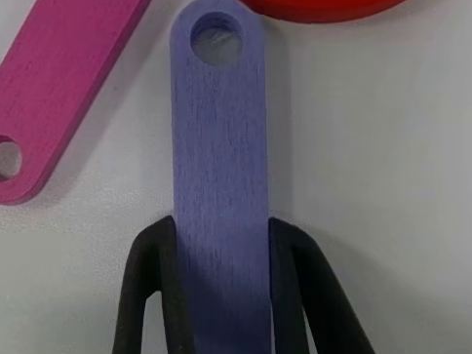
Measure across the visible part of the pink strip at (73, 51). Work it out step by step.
Physical size ~ 1.9 cm
Edge pixels: (23, 22), (109, 72)
Apparent size = sqrt((109 - 23)**2 + (72 - 22)**2) = 99 px
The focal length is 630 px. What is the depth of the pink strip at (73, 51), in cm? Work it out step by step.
Depth = focal length * physical size / apparent size = 630 * 1.9 / 99 = 12.1 cm
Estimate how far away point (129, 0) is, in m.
0.119
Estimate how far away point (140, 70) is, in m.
0.123
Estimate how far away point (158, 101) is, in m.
0.123
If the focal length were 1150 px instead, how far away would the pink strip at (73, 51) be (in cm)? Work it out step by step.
Depth = focal length * physical size / apparent size = 1150 * 1.9 / 99 = 22.1 cm
